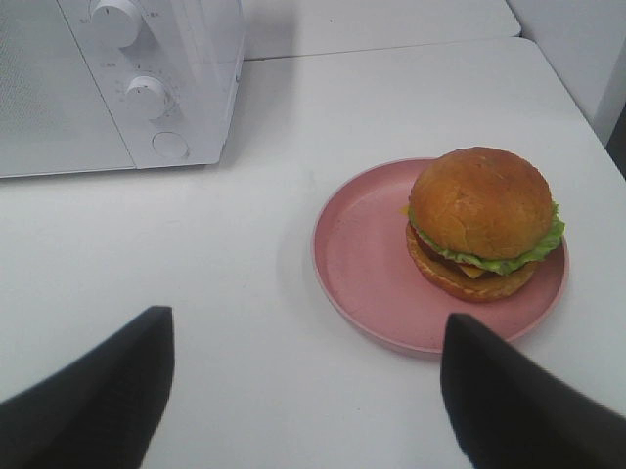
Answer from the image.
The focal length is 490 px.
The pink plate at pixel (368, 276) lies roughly 31 centimeters from the fingertips.
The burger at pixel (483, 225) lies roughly 25 centimeters from the fingertips.
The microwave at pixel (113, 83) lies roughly 42 centimeters from the fingertips.
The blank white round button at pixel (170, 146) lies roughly 44 centimeters from the fingertips.
